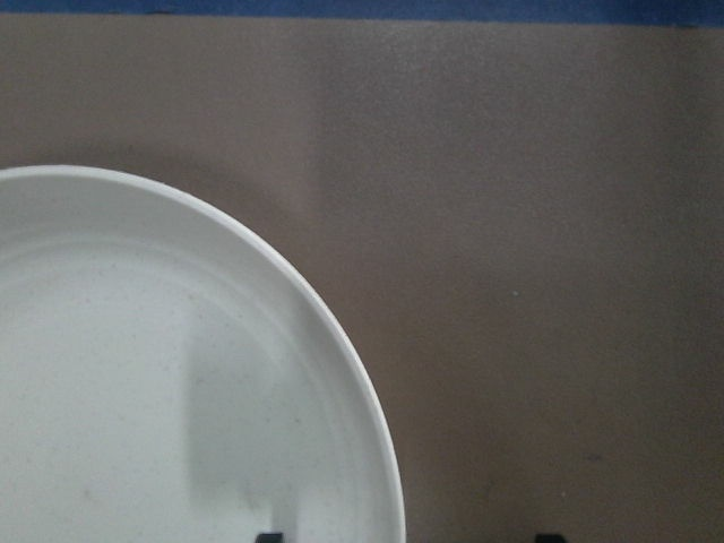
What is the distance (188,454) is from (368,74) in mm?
135

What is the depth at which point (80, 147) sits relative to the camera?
0.179m

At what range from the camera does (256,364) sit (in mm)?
164

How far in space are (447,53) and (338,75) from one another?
36 mm

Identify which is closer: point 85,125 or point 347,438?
point 347,438

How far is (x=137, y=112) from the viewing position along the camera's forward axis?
6.98 inches

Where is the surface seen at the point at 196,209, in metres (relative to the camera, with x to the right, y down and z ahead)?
(-0.048, -0.017, 0.151)

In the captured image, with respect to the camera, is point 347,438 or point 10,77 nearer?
point 347,438

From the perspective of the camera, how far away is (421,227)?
6.59 inches

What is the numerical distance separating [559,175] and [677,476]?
0.098m

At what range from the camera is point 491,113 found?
0.544 ft

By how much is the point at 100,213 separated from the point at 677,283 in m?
0.177

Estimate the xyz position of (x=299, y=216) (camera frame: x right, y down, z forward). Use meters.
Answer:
(-0.021, -0.017, 0.171)

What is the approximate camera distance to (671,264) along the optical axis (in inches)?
6.29

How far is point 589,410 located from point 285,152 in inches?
4.97

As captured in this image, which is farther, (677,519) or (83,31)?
(83,31)

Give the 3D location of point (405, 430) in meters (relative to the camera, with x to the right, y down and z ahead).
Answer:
(0.013, 0.051, 0.167)

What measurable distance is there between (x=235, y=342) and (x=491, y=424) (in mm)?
84

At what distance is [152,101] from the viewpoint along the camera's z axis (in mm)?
177

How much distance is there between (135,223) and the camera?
0.160 metres

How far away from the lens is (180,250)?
16.1 centimetres
